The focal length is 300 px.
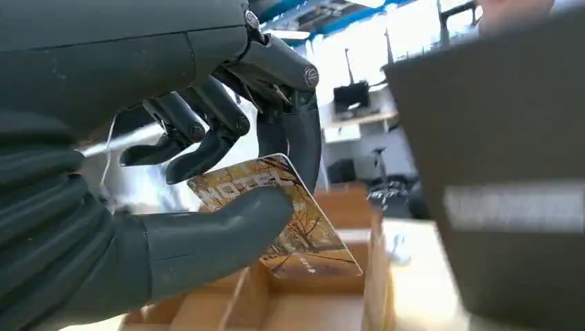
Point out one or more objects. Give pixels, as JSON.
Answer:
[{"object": "card", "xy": [314, 232]}]

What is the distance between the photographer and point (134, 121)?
59.1 cm

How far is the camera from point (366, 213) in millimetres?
243

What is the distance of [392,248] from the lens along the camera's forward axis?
14.50 inches

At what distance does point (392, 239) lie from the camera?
39.0cm

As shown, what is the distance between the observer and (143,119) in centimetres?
59.6
